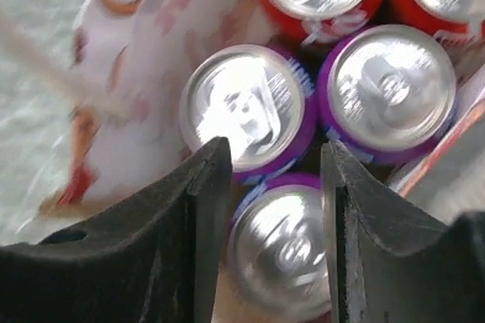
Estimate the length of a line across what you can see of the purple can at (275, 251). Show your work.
Real size ≈ 5.7 cm
Edges: (270, 180), (281, 318)
Size in pixels = √((281 - 270)² + (318 - 180)²) = 138 px
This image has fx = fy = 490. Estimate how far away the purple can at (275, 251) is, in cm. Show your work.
Distance = focal length · real size / size in pixels = 490 · 5.7 / 138 = 20.2 cm
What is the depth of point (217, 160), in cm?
13.2
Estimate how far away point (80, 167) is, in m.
0.189
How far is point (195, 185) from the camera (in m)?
0.104
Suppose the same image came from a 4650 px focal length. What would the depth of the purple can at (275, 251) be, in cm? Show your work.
Distance = focal length · real size / size in pixels = 4650 · 5.7 / 138 = 192.1 cm
